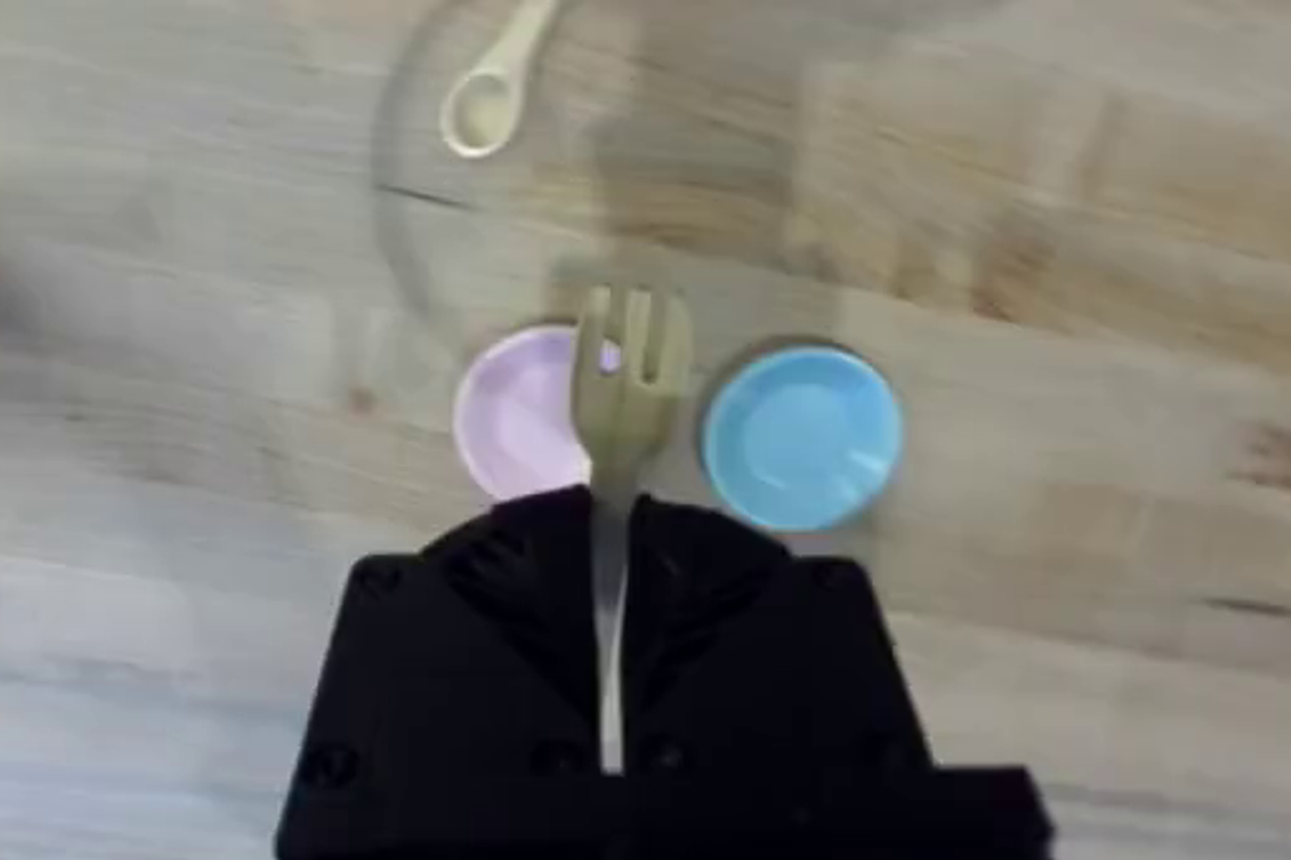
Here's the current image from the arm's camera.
1. the blue plate at pixel (805, 419) how wide
7.9 centimeters.
2. Depth of the fork at pixel (631, 387) from the viewer?
19.5 centimeters.
3. Estimate depth: the blue plate at pixel (805, 419).
37.2 centimeters.
4. For this image, determine the depth of the spoon at pixel (480, 114).
32.9 centimeters.
